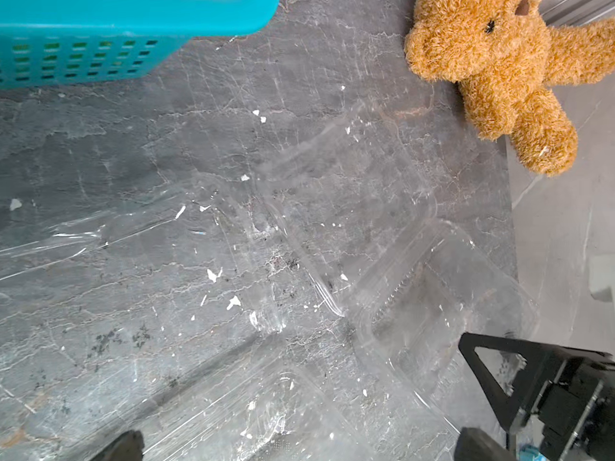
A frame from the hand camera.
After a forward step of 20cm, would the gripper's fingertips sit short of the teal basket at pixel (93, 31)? No
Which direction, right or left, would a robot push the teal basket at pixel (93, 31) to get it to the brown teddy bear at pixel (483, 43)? Right
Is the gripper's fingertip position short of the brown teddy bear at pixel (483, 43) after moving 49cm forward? No
